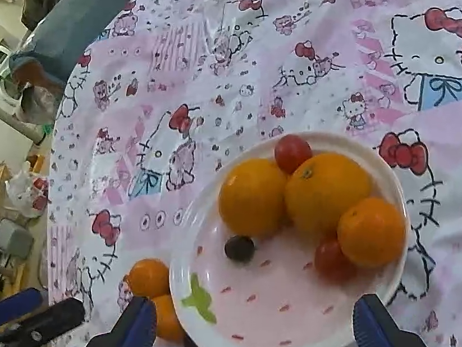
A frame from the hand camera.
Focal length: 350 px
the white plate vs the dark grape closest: The white plate
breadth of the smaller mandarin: 43 mm
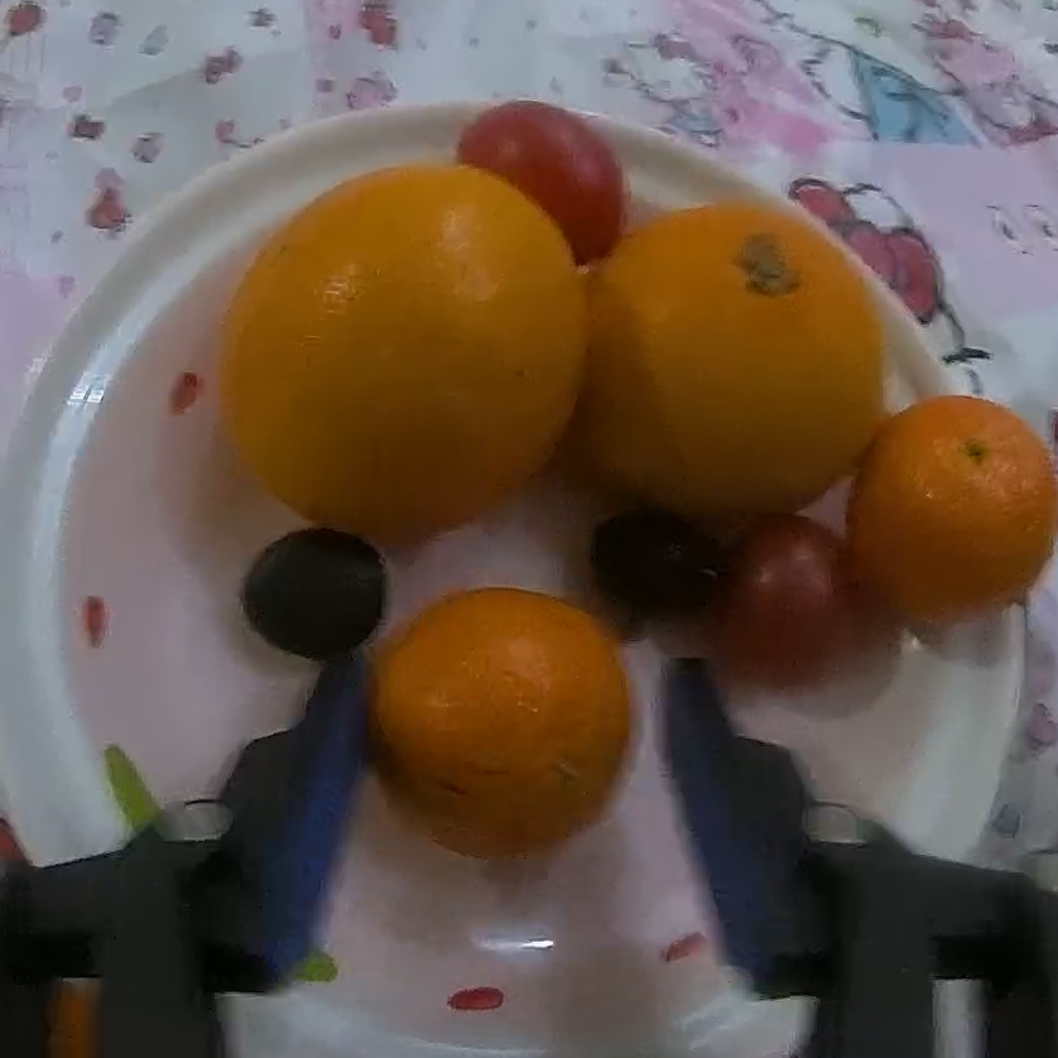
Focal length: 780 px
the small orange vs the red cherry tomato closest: The small orange
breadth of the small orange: 37 mm
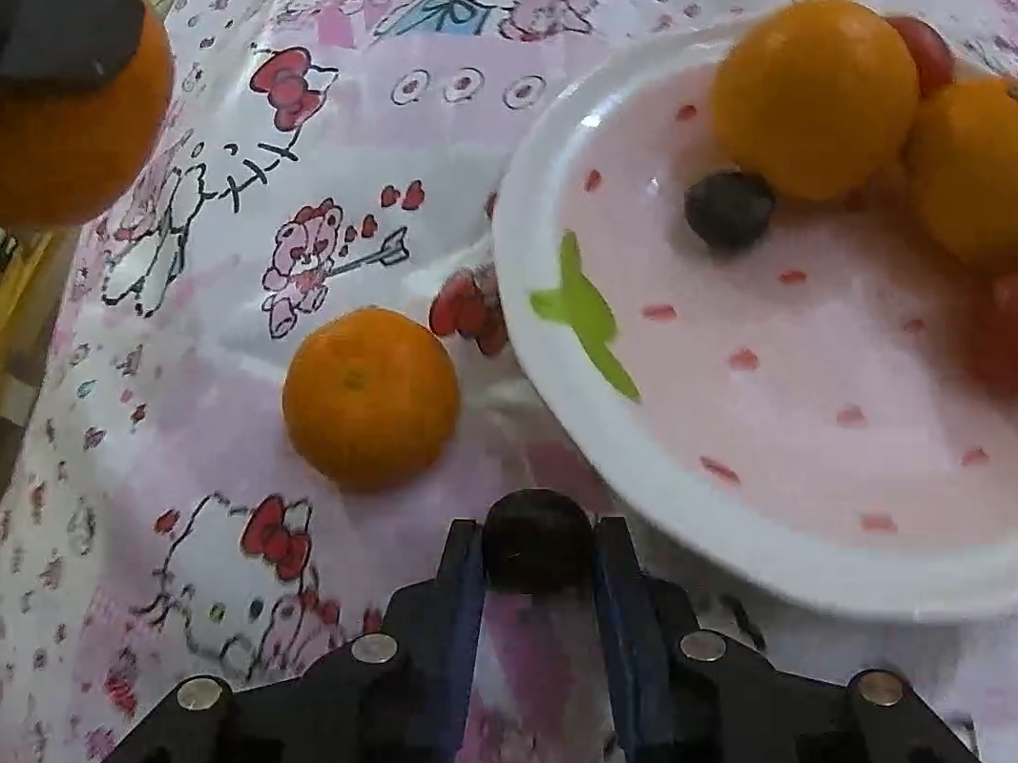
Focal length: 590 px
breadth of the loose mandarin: 44 mm
